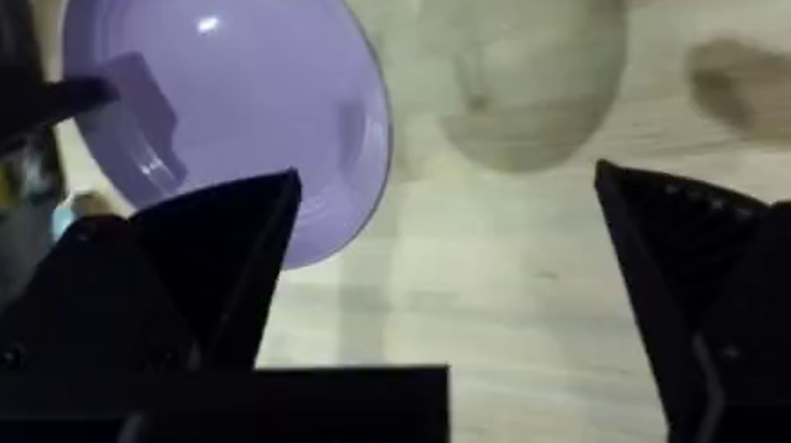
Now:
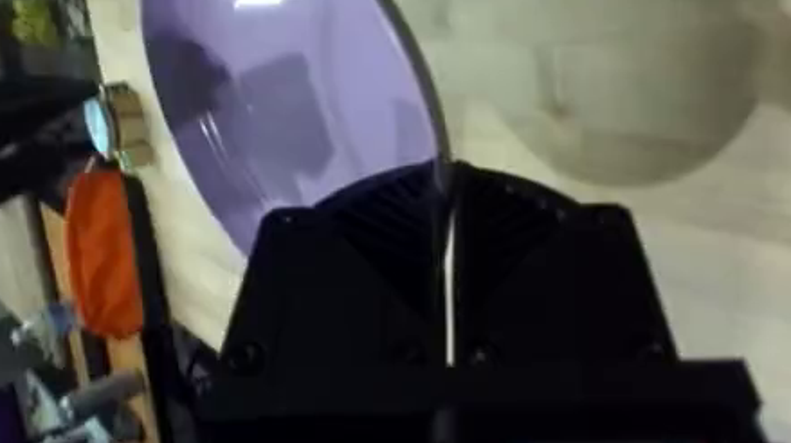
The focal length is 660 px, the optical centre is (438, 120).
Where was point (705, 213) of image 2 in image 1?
[600, 150]
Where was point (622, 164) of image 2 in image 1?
[533, 130]
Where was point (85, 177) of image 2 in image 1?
hidden
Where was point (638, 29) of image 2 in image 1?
[524, 19]
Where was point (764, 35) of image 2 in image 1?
out of view
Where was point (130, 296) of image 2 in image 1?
hidden
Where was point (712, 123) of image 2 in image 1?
[590, 76]
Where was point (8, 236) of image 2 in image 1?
out of view
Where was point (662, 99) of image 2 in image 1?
[551, 69]
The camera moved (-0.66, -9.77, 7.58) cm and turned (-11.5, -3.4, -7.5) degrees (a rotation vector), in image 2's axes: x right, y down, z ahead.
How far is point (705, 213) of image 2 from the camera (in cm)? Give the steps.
In image 1: (600, 150)
Lens distortion: small
Corrected for the turn = (600, 150) rotated by (11.5, 3.4, 7.5) degrees = (647, 41)
Shift in y = 41 − 213 = -172 px
Pixels from centre = 41 − 120 = -79 px
Depth = (focal length × move down − pixels from centre × move ahead) / shift = (660 × (-9.77) − (-79) × 7.58) / (-172) = (-6448.2 − (-598.82)) / (-172) = -5849.38 / (-172) = 34.0 cm
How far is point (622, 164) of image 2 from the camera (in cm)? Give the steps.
In image 1: (533, 130)
Lens distortion: small
Corrected for the turn = (533, 130) rotated by (11.5, 3.4, 7.5) degrees = (582, 11)
Shift in y = 11 − 164 = -153 px
Pixels from centre = 11 − 120 = -109 px
Depth = (focal length × move down − pixels from centre × move ahead) / shift = (660 × (-9.77) − (-109) × 7.58) / (-153) = (-6448.2 − (-826.22)) / (-153) = -5621.98 / (-153) = 36.7 cm
